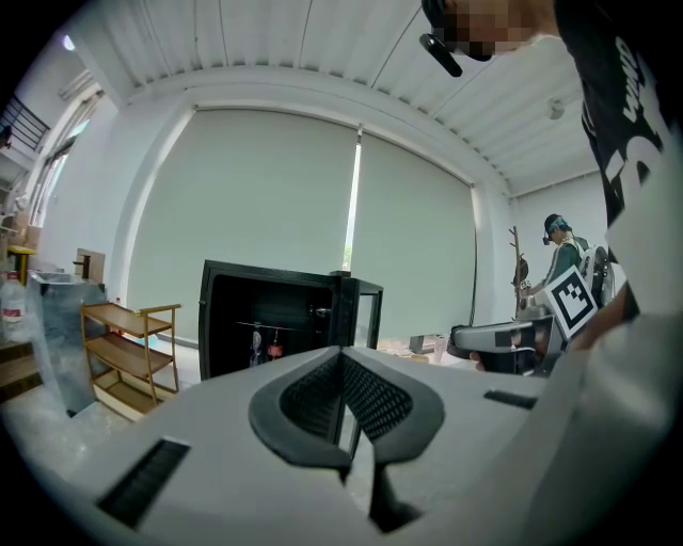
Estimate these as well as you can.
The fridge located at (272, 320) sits 0.679 m from the camera.
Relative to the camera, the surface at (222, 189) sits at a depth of 1.006 m.
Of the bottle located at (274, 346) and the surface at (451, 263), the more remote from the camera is the surface at (451, 263).
